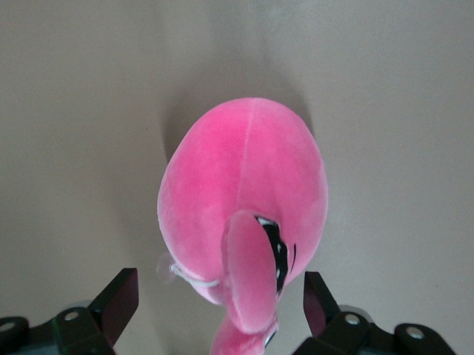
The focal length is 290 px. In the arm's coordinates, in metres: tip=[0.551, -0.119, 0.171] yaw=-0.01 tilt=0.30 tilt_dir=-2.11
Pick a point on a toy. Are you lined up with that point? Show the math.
Toy: pixel (244, 200)
Going straight down, the gripper lands at: (252, 185)
Error right in the image: about 0.010 m, after correcting for the viewing angle (in raw pixels, the point is left of the landing spot)
Error up in the image: about 0.042 m, after correcting for the viewing angle (in raw pixels, the point is below the landing spot)
Image right, in the arm's axes = (cos(yaw), sin(yaw)) = (cos(-0.01), sin(-0.01)) = (1.000, -0.010)
Image up, in the arm's axes = (-sin(yaw), cos(yaw)) = (0.010, 1.000)
Move = error right * image right + error up * image up = 0.010 * (1.000, -0.010) + 0.042 * (0.010, 1.000) = (0.010, 0.042) m
Target = tip + move = (0.551, -0.119) + (0.010, 0.042) = (0.561, -0.077) m
Length of the move = sqrt(0.010^2 + 0.042^2) = 0.043 m
Lined up (within 0.02 m)? 0.043 >= 0.02, so no
